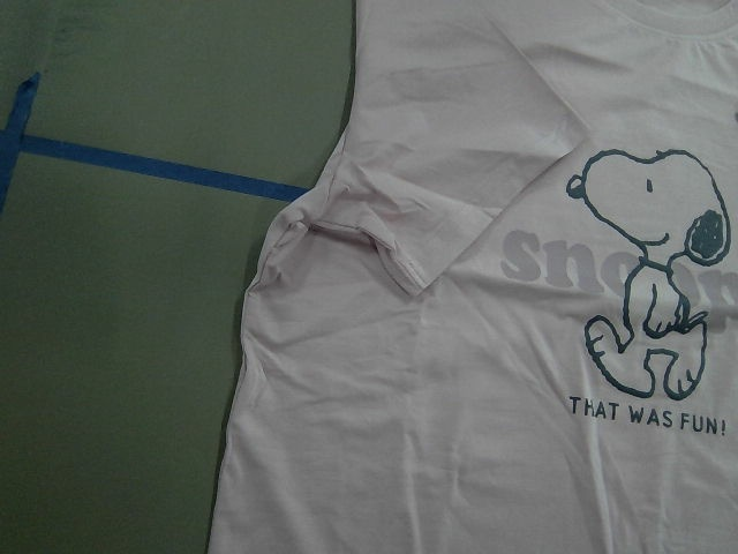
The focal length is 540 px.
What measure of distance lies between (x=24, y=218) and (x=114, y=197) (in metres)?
0.05

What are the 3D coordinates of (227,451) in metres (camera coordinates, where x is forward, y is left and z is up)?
(0.289, 0.076, -0.092)

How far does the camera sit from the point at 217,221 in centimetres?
30.7

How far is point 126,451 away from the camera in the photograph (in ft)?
0.92

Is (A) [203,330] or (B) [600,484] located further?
(B) [600,484]

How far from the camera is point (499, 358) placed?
0.33m

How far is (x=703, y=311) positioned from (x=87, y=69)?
0.41 metres

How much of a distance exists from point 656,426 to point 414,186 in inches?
8.44

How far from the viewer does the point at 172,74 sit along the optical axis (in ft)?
1.03

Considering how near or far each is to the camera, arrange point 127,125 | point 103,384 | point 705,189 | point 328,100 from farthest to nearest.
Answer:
point 705,189 → point 328,100 → point 127,125 → point 103,384

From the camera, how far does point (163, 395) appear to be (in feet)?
0.95

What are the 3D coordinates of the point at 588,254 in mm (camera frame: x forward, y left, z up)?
(345, -141, 16)

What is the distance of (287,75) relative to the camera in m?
0.33

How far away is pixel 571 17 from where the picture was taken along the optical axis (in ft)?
1.23

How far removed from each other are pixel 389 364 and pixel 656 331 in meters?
0.18

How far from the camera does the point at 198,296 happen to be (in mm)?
299

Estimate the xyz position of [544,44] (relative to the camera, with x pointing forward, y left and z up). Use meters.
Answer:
(0.366, -0.120, 0.161)

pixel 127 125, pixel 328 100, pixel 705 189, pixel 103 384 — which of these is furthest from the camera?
pixel 705 189

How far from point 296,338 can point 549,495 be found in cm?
17.5

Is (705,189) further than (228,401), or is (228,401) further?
(705,189)

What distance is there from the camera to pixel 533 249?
1.107ft

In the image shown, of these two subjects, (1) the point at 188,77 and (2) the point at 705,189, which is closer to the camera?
(1) the point at 188,77

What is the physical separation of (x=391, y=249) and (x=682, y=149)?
0.22 metres
